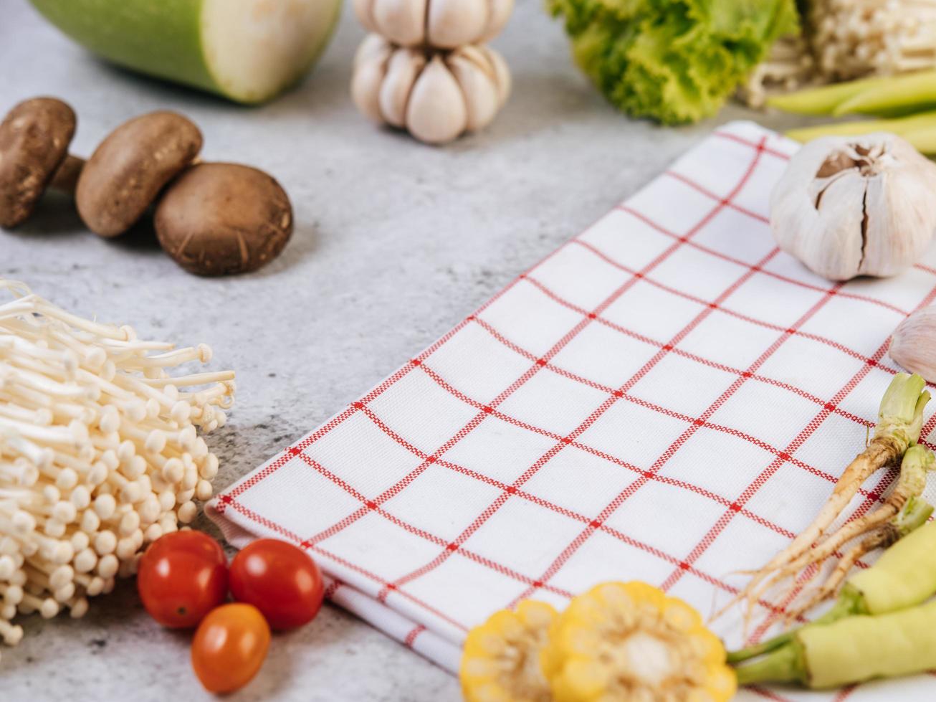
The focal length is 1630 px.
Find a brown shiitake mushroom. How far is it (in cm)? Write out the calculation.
Location: (224, 219)
Edge pixels: (154, 222), (292, 216)
Span in the image = √((292 − 154)² + (222 − 216)²) = 138 px
Physical span ≈ 4.8 cm
Depth = focal length × physical span ÷ span in the image = 1630 × 4.8 ÷ 138 = 56.7 cm
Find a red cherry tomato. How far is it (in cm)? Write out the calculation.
Location: (183, 577)
Edge pixels: (163, 623), (202, 533)
Span in the image = √((202 − 163)² + (623 − 533)²) = 98 px
Physical span ≈ 2.5 cm
Depth = focal length × physical span ÷ span in the image = 1630 × 2.5 ÷ 98 = 41.6 cm
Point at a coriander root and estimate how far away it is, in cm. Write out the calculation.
Location: (853, 477)
Edge pixels: (745, 619), (923, 380)
Span in the image = √((923 − 745)² + (619 − 380)²) = 298 px
Physical span ≈ 8.5 cm
Depth = focal length × physical span ÷ span in the image = 1630 × 8.5 ÷ 298 = 46.5 cm
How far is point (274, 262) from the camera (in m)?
0.584
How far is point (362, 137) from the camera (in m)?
0.673
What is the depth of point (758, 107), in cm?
70.6
